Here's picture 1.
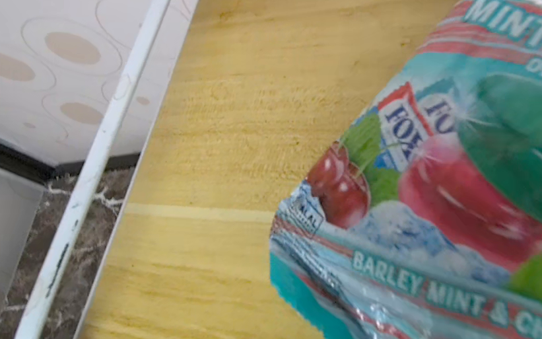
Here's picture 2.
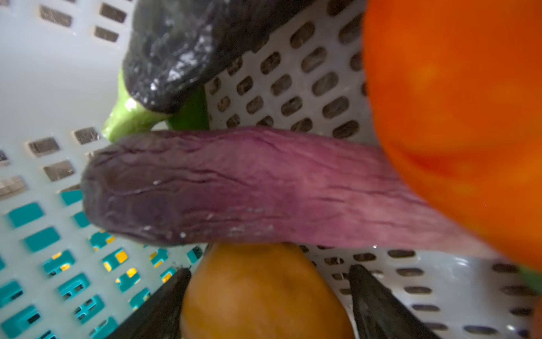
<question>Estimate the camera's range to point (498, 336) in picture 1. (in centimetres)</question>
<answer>10.0 cm.</answer>
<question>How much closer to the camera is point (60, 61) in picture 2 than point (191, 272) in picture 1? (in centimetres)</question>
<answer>12.6 cm.</answer>
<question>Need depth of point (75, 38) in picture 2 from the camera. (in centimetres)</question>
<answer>7.1 cm.</answer>
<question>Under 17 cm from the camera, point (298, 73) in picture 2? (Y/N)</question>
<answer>Y.</answer>
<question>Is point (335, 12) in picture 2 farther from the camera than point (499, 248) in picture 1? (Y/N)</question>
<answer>N.</answer>
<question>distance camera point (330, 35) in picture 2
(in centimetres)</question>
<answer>6.9 cm.</answer>
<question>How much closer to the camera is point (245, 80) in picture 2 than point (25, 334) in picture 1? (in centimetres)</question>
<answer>10.4 cm.</answer>
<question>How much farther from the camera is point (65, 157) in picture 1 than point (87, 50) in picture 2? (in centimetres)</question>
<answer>79.5 cm.</answer>
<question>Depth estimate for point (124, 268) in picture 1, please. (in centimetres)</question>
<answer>21.8 cm.</answer>
